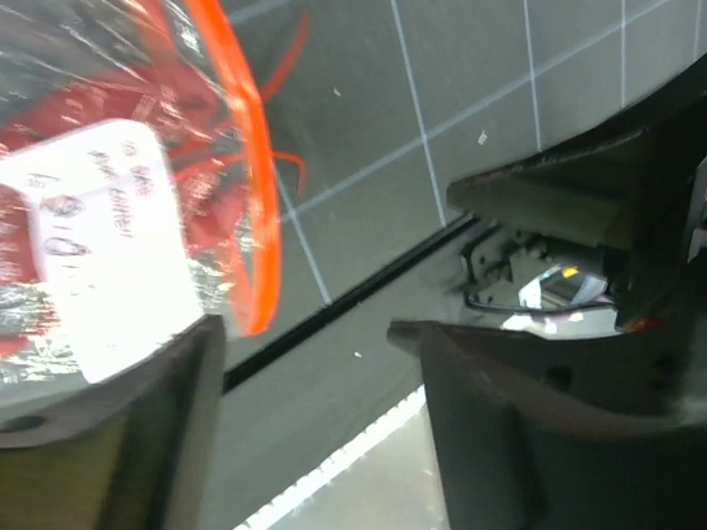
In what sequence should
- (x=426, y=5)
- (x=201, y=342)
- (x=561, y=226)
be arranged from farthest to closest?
(x=426, y=5) > (x=561, y=226) > (x=201, y=342)

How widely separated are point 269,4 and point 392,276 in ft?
0.63

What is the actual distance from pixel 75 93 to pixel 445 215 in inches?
9.73

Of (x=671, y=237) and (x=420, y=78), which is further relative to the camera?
(x=420, y=78)

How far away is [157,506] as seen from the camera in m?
0.09

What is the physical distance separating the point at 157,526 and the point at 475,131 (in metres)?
0.33

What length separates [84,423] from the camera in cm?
6.7

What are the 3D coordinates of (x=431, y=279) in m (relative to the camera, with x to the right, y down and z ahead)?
(0.058, 0.011, 0.386)

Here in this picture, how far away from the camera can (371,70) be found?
0.983 ft

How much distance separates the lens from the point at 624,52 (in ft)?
1.38

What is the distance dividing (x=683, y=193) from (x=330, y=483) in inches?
12.80

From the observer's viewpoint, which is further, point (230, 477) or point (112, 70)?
point (230, 477)

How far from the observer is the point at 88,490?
2.48 inches

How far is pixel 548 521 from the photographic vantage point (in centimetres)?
6.5

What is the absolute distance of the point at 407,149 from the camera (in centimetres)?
33.4

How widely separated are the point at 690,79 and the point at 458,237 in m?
0.24

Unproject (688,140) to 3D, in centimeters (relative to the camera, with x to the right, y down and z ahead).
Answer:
(10.1, -3.8, 15.6)

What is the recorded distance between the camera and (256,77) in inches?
10.40

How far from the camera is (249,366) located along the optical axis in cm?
32.5

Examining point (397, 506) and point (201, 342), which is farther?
point (397, 506)

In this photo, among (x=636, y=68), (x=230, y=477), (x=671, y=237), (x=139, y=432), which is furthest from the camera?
(x=636, y=68)

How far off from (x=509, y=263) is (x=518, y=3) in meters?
0.19

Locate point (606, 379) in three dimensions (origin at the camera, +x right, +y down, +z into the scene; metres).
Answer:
(0.060, 0.027, 0.123)
